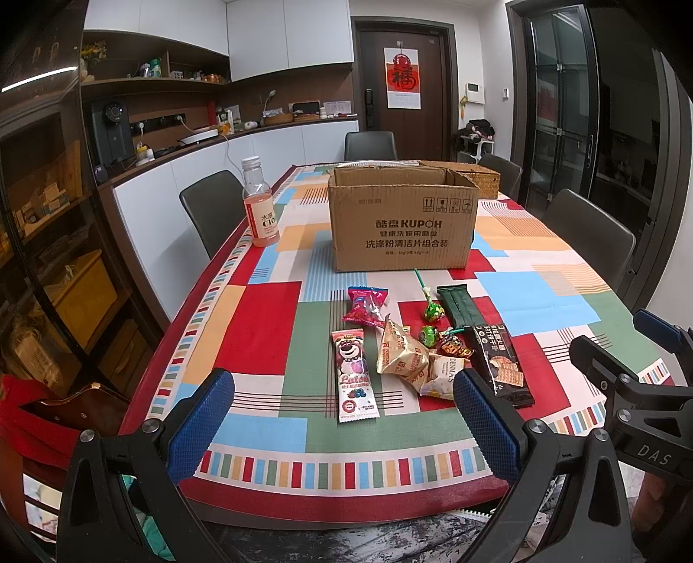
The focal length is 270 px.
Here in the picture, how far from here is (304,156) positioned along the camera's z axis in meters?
2.010

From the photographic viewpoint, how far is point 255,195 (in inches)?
19.72

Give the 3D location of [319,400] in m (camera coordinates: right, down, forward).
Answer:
(-0.026, 0.114, 0.271)

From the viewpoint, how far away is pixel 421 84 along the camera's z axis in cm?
193.2

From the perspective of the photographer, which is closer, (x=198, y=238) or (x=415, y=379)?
(x=415, y=379)

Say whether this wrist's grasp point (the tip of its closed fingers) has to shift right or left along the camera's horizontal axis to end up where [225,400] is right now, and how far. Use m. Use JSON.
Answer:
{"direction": "left", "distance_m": 0.050}

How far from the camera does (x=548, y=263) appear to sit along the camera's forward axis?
1.473 ft

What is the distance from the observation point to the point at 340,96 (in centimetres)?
190.2

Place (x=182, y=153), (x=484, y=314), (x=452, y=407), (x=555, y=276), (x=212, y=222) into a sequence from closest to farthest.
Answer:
(x=452, y=407) → (x=484, y=314) → (x=555, y=276) → (x=212, y=222) → (x=182, y=153)

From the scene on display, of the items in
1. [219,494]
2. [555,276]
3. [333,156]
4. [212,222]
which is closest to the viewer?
[219,494]

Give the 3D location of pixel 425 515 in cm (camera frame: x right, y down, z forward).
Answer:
(7.1, 19.1, 16.4)

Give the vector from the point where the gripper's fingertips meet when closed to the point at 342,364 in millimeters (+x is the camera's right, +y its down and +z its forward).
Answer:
(-1, 44, 163)

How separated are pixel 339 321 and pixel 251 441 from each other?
0.198m

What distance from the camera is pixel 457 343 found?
292mm

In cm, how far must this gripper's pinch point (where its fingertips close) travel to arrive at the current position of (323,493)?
15.5

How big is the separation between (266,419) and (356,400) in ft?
0.323

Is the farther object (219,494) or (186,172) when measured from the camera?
(186,172)

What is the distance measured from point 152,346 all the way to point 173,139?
143.5cm

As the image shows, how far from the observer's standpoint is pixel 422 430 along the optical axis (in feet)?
0.764

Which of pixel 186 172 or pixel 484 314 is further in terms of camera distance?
pixel 186 172

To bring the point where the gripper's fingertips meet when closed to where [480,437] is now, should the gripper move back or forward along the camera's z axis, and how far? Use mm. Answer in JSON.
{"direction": "back", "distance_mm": 53}

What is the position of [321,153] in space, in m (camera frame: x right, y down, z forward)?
(-0.182, -1.179, 1.998)

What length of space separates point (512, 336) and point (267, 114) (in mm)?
2472

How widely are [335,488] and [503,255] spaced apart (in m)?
0.509

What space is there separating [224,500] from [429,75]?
304.6 centimetres

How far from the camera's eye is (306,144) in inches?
76.56

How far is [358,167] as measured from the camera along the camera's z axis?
0.471m
